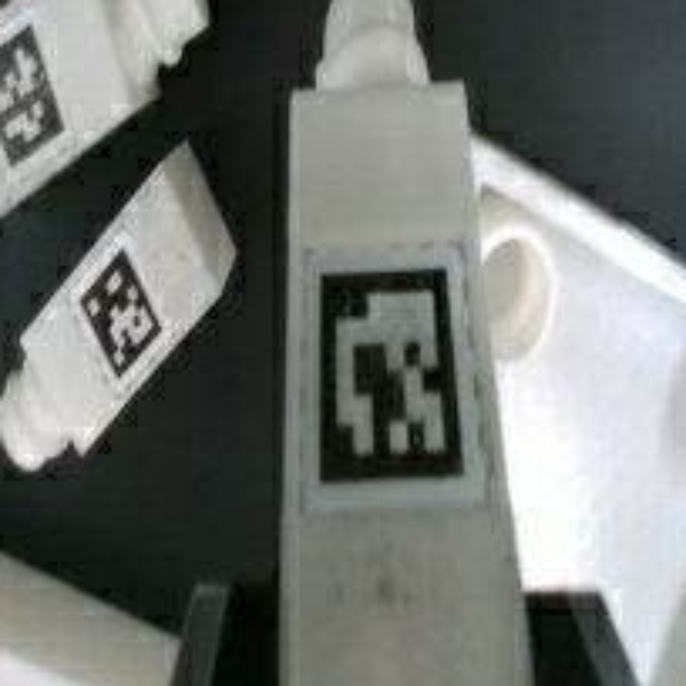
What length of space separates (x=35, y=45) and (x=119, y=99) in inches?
1.01

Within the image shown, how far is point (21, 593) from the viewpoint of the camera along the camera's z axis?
8.98 inches

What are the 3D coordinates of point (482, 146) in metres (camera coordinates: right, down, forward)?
(0.046, -0.036, 0.172)

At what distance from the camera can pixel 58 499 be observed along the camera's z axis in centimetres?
22.8

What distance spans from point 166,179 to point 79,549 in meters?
0.113

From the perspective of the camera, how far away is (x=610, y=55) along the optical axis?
0.194 meters

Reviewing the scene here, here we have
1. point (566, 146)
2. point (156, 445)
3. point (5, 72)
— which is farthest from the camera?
point (156, 445)

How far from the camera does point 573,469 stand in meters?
0.226

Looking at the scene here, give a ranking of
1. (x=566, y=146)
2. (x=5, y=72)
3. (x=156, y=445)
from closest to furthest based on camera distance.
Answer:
(x=5, y=72)
(x=566, y=146)
(x=156, y=445)

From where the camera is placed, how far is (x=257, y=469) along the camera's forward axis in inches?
8.89

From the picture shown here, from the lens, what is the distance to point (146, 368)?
187 millimetres

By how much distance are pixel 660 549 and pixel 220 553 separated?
19.5 cm

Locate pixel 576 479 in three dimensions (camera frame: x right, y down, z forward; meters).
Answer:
(0.101, 0.033, 0.227)

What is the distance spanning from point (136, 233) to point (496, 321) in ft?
0.432

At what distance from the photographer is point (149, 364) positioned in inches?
7.36

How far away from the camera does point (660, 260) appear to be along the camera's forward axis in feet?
0.602

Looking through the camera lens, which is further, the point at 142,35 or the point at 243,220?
the point at 243,220

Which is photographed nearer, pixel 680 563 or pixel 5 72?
pixel 5 72

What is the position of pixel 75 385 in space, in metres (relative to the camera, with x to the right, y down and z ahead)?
(-0.094, 0.008, 0.190)

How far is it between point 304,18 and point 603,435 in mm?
155

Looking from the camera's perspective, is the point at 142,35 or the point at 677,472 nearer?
the point at 142,35

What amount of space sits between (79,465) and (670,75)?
0.249 m

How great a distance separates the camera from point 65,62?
17.1 cm
